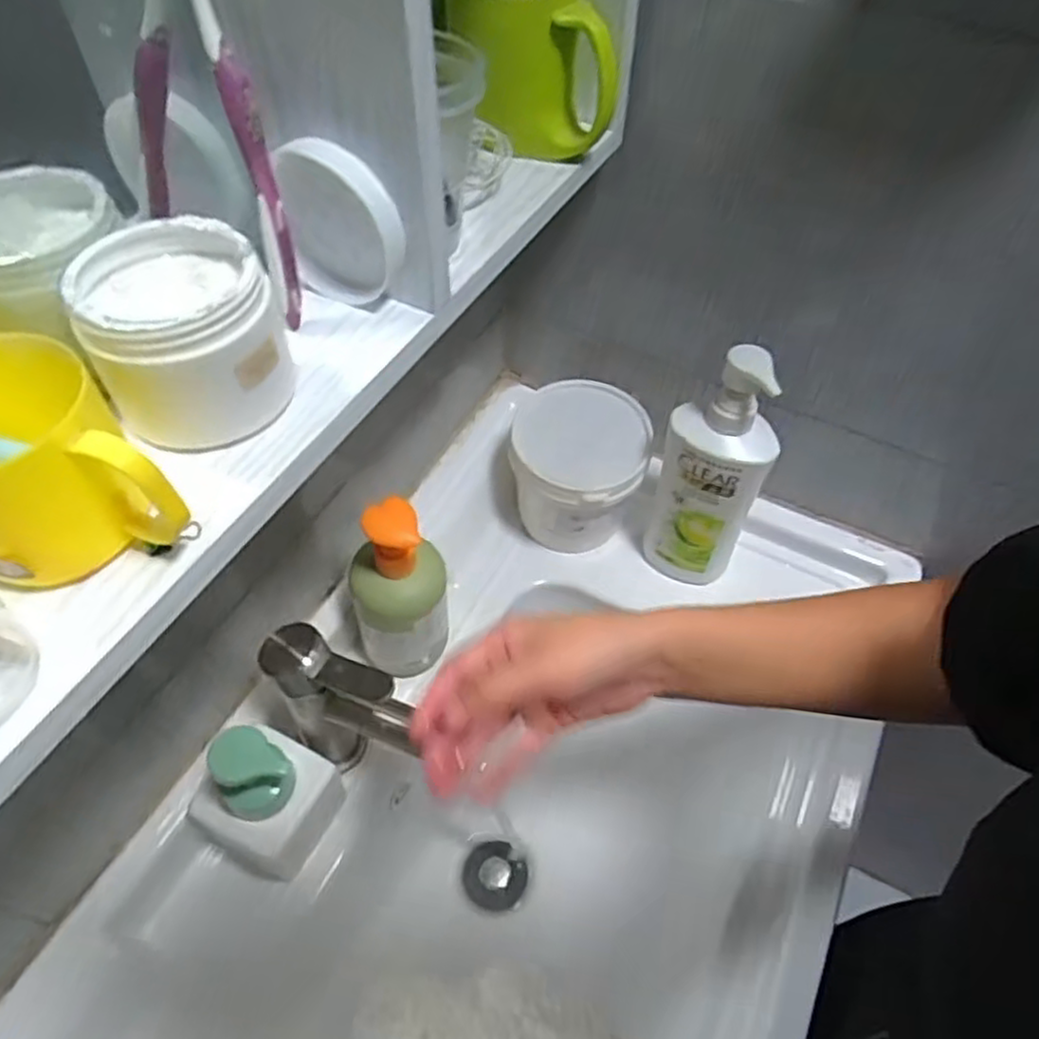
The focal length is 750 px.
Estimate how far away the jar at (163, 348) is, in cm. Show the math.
Opposite edges: (131, 225), (239, 442)
Real span ~ 10.5 cm
Span in the image = sqrt((239 - 131)**2 + (442 - 225)**2) = 242 px
Depth = focal length * real span / span in the image = 750 * 10.5 / 242 = 32.5 cm
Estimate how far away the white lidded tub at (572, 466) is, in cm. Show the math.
Opposite edges: (577, 378), (577, 553)
Real span ~ 16.7 cm
Span in the image = 553 - 378 = 175 px
Depth = focal length * real span / span in the image = 750 * 16.7 / 175 = 71.6 cm
